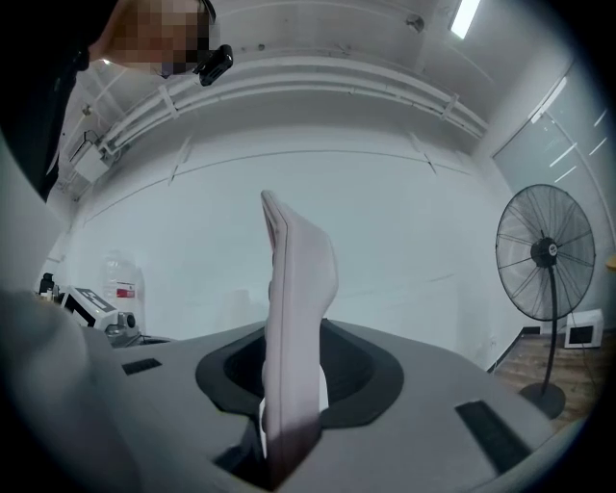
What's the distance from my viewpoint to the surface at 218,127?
122.2 centimetres from the camera.
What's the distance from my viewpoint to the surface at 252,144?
108.2 centimetres from the camera.
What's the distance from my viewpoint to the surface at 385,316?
67.6 centimetres from the camera.
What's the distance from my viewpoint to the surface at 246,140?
111.0 centimetres from the camera.
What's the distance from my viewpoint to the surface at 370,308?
69.2 centimetres from the camera.
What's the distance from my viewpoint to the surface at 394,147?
109.8 centimetres from the camera.
